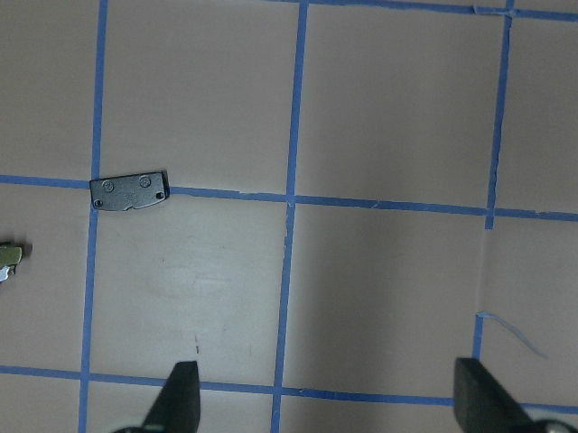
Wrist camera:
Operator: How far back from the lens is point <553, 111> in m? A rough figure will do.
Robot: 0.50 metres, roughly.
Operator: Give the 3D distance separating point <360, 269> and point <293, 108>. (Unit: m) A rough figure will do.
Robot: It comes to 0.21 metres.
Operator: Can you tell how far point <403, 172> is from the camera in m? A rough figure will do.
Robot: It's about 0.51 metres away.
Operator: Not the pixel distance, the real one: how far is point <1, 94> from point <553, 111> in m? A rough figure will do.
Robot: Roughly 0.67 metres.
